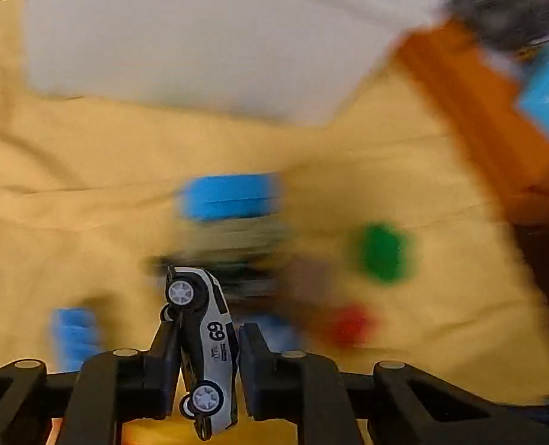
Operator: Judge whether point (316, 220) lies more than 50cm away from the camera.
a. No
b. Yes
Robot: a.
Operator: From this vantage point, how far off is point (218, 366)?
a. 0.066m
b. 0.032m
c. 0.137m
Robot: c.
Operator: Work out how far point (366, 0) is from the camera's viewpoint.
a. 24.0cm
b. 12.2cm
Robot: a.
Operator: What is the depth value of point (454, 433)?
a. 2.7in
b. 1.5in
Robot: a.
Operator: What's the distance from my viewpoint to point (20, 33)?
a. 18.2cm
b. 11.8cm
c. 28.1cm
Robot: c.
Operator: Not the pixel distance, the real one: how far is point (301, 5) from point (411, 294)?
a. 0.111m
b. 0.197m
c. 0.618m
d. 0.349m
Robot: b.
